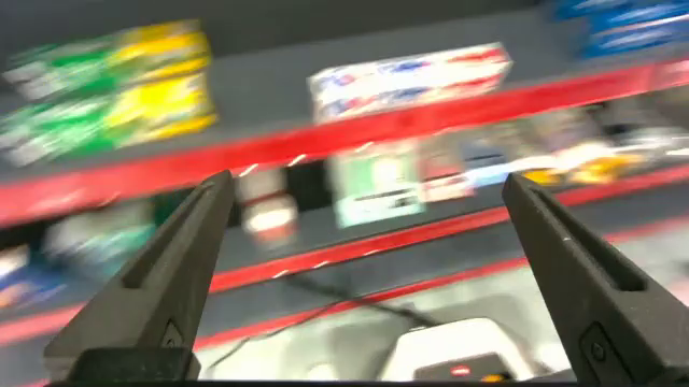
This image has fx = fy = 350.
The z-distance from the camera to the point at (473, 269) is 44.5 in.
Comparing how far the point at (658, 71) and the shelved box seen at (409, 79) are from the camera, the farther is the point at (658, 71).
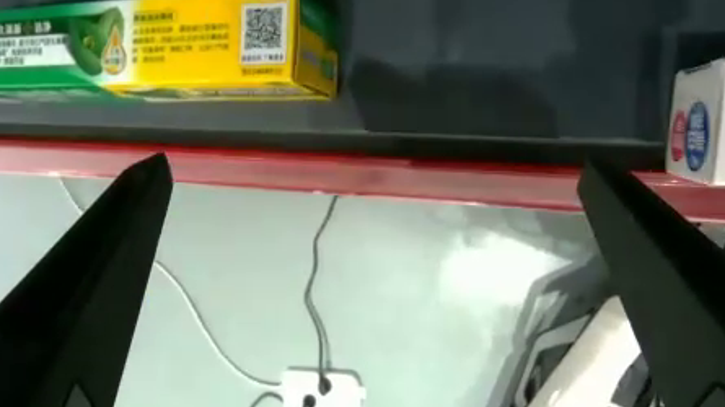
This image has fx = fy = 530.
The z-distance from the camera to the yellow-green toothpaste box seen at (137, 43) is 8.1 in.
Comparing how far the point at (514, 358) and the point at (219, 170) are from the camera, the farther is the point at (514, 358).
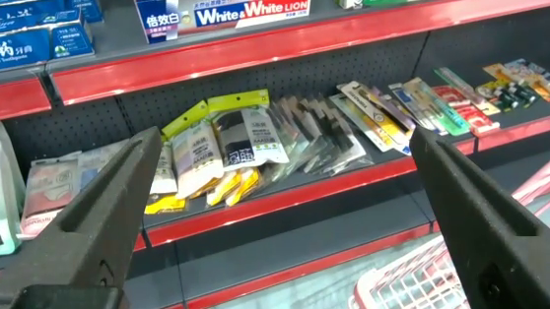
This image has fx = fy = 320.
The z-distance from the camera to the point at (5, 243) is 25.5 in.
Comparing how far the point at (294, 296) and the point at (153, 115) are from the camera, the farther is the point at (294, 296).
